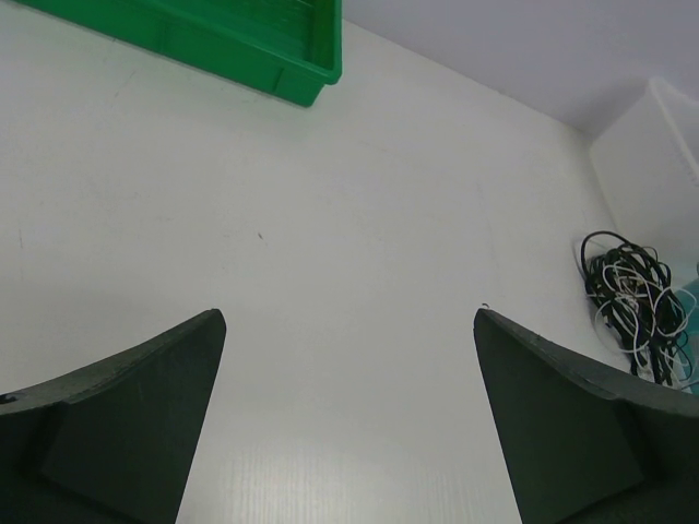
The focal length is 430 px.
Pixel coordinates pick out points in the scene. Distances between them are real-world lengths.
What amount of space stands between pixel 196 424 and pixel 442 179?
0.51 m

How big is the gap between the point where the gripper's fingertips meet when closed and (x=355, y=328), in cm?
25.8

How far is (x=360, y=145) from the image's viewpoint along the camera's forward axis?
53.2 centimetres

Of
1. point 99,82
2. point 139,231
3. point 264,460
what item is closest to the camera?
point 264,460

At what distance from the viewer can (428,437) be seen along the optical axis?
0.38 meters

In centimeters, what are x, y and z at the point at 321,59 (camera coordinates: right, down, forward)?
(-2.1, -26.6, 52.6)

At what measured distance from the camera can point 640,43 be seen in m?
0.68

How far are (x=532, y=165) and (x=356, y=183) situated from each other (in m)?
0.36

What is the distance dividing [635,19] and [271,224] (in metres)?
0.68

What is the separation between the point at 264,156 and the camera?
1.507 ft

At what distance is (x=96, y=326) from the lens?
0.32 metres

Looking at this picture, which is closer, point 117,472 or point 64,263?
point 117,472

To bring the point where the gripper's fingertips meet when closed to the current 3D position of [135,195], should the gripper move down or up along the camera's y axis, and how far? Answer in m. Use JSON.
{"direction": "up", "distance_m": 0.085}

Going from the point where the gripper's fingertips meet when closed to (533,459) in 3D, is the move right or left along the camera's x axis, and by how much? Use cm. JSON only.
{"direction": "right", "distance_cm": 4.8}

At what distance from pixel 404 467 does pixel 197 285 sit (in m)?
0.24

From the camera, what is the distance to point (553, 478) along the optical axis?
0.296 feet

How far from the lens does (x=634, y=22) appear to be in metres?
0.65

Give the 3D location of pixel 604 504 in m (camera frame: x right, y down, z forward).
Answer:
(0.047, 0.040, 0.072)

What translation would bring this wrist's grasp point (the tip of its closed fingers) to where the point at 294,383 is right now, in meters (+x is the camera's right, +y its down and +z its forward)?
(-0.036, 0.076, 0.207)

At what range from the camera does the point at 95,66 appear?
0.43m

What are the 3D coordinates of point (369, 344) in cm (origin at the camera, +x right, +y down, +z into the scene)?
(2.9, 6.8, 40.3)

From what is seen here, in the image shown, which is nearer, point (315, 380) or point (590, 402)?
point (590, 402)

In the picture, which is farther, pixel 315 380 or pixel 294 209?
pixel 294 209

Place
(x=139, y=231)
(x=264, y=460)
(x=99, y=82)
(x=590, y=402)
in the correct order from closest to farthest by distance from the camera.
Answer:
1. (x=590, y=402)
2. (x=264, y=460)
3. (x=139, y=231)
4. (x=99, y=82)

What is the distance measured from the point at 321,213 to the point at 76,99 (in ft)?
0.83

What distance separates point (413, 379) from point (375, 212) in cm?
19.1

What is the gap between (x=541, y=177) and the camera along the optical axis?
68.2cm
